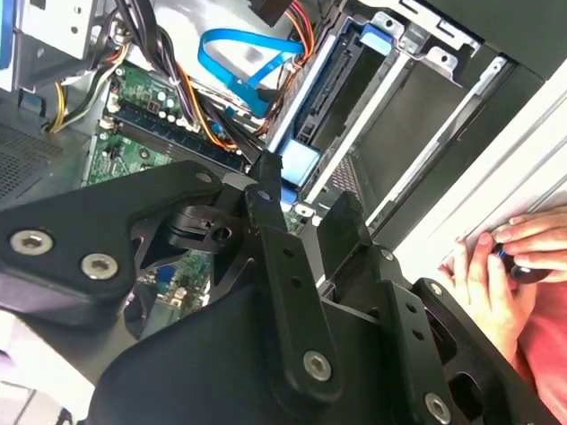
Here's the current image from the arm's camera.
Looking through the camera, pixel [48, 151] is about 13 inches away.
Pixel [541, 141] appears at a camera distance of 15 inches.
The distance from the camera to pixel [503, 359] is 4 inches.
The direct distance between pixel [48, 151] and pixel [492, 303] works out to 21 inches.
Pixel [492, 303] appears at a camera distance of 17 inches.
Going straight from pixel [82, 347] to pixel [565, 354] covers 26 inches.
